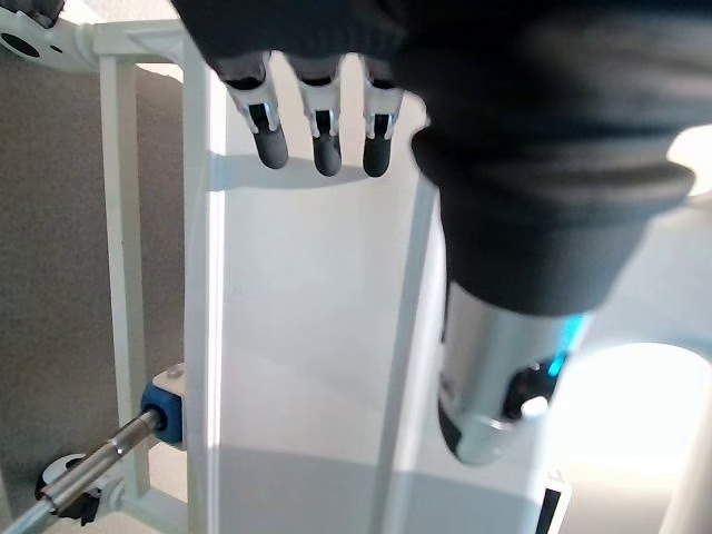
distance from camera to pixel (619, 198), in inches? 1.9 inches.
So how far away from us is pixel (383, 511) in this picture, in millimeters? 200 millimeters, roughly.
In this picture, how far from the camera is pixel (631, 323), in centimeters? I'd say 17.5 centimeters.
